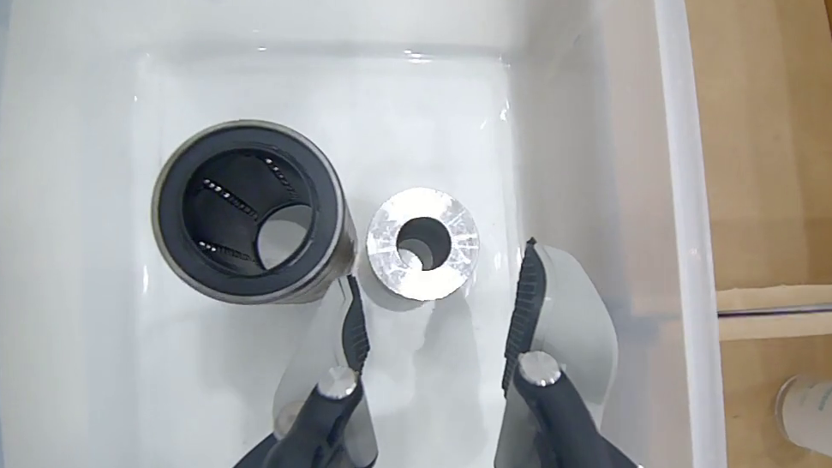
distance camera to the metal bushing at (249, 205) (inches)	5.7
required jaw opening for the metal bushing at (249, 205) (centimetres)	5.1
